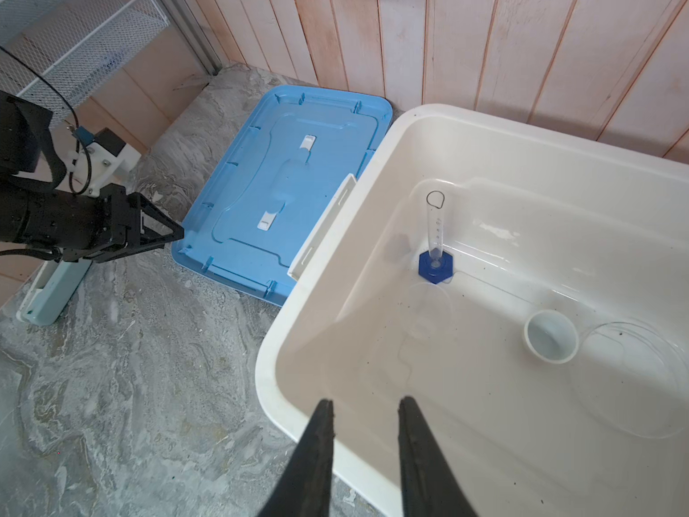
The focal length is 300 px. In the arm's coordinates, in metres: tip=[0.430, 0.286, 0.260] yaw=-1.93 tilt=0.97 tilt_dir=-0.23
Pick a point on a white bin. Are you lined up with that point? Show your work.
White bin: at (669, 424)
Spot straight below the gripper: (406, 413)
Error right in the picture ≈ 0.229 m
Error up in the picture ≈ -0.011 m
Picture right, in the arm's axes = (cos(yaw), sin(yaw)) = (cos(-1.93), sin(-1.93)) = (-0.352, -0.936)
Picture up, in the arm's axes = (-sin(yaw), cos(yaw)) = (0.936, -0.352)
Move = error right * picture right + error up * picture up = 0.229 * (-0.352, -0.936) + (-0.011) * (0.936, -0.352) = (-0.091, -0.210) m
New position = tip + move = (0.430, 0.286) + (-0.091, -0.210) = (0.339, 0.076) m
Length of the move = sqrt((-0.091)^2 + (-0.210)^2) = 0.229 m
Lined up (within 0.02 m)? 0.229 >= 0.02, so no
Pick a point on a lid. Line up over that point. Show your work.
Lid: at (310, 137)
Spot straight below the gripper: (406, 413)
Error right in the picture ≈ -0.124 m
Error up in the picture ≈ 0.366 m
Picture right, in the arm's axes = (cos(yaw), sin(yaw)) = (cos(-1.93), sin(-1.93)) = (-0.352, -0.936)
Picture up, in the arm's axes = (-sin(yaw), cos(yaw)) = (0.936, -0.352)
Move = error right * picture right + error up * picture up = -0.124 * (-0.352, -0.936) + 0.366 * (0.936, -0.352) = (0.386, -0.013) m
New position = tip + move = (0.430, 0.286) + (0.386, -0.013) = (0.816, 0.273) m
Length of the move = sqrt(0.386^2 + (-0.013)^2) = 0.386 m
Lined up to begin with (within 0.02 m)? 0.386 >= 0.02, so no
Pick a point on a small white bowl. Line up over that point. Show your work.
Small white bowl: at (550, 335)
Spot straight below the gripper: (406, 413)
Error right in the picture ≈ 0.144 m
Error up in the picture ≈ 0.060 m
Picture right, in the arm's axes = (cos(yaw), sin(yaw)) = (cos(-1.93), sin(-1.93)) = (-0.352, -0.936)
Picture up, in the arm's axes = (-sin(yaw), cos(yaw)) = (0.936, -0.352)
Move = error right * picture right + error up * picture up = 0.144 * (-0.352, -0.936) + 0.060 * (0.936, -0.352) = (0.005, -0.156) m
New position = tip + move = (0.430, 0.286) + (0.005, -0.156) = (0.435, 0.130) m
Length of the move = sqrt(0.005^2 + (-0.156)^2) = 0.156 m
Lined up to begin with (within 0.02 m)? 0.156 >= 0.02, so no
